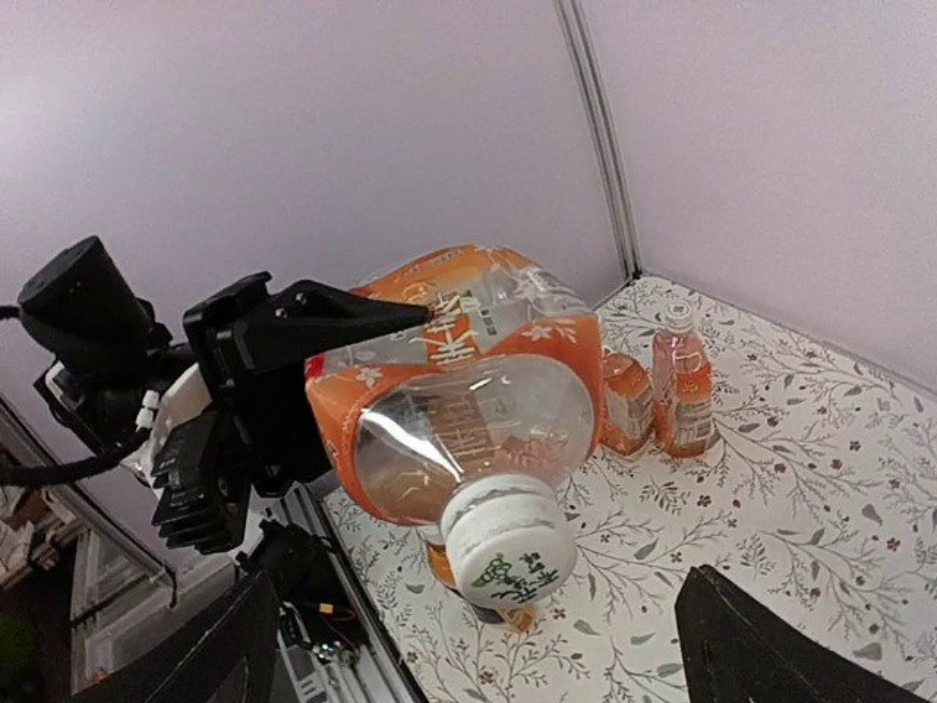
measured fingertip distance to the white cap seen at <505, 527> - 1.8 cm
